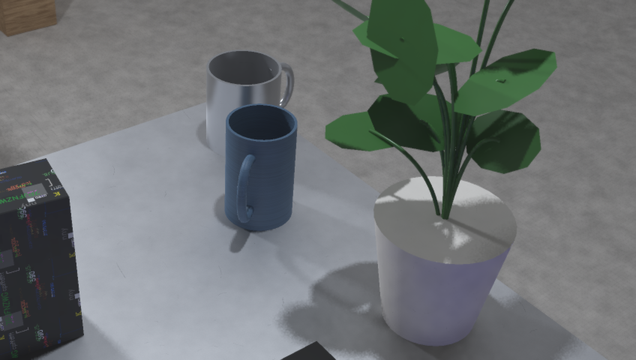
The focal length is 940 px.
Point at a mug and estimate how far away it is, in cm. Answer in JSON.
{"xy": [259, 166], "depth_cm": 97.0}
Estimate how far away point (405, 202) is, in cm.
87.8
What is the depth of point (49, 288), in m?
0.824
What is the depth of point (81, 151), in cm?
111.8
